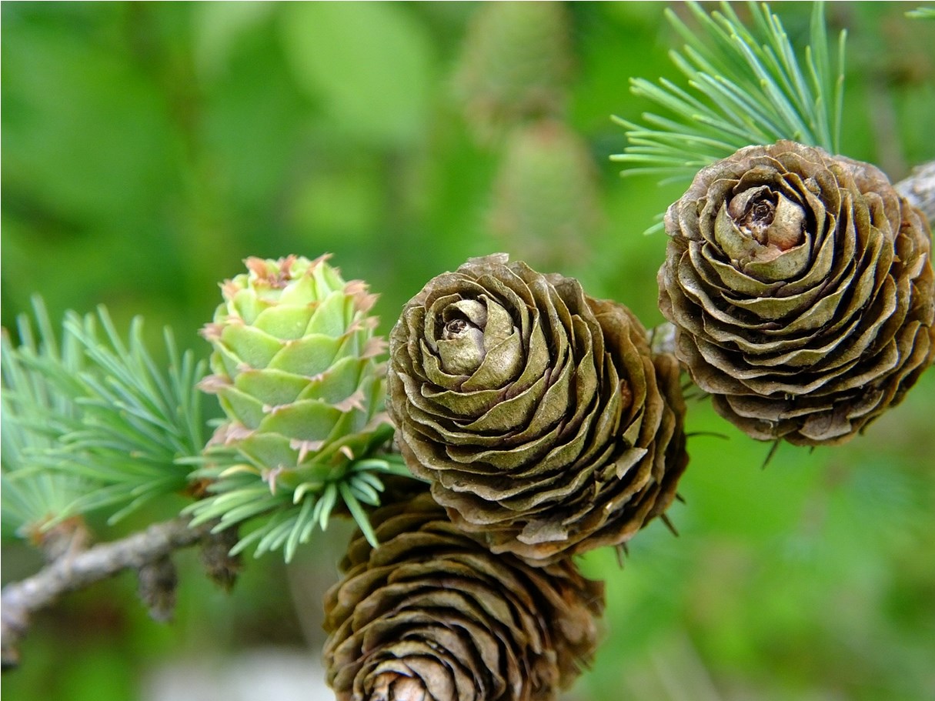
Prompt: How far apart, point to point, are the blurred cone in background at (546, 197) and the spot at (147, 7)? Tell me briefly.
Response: About 128 millimetres, straight-line.

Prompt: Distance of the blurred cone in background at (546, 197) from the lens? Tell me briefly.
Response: 206 millimetres or so.

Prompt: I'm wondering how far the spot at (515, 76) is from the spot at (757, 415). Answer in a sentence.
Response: My estimate is 106 millimetres.

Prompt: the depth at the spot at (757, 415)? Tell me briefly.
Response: Around 122 millimetres.

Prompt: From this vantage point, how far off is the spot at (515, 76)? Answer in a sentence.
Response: Its depth is about 210 millimetres.

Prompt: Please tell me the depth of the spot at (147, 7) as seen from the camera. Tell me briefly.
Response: Depth: 284 millimetres.

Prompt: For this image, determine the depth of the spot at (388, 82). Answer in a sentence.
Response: I'd say 262 millimetres.

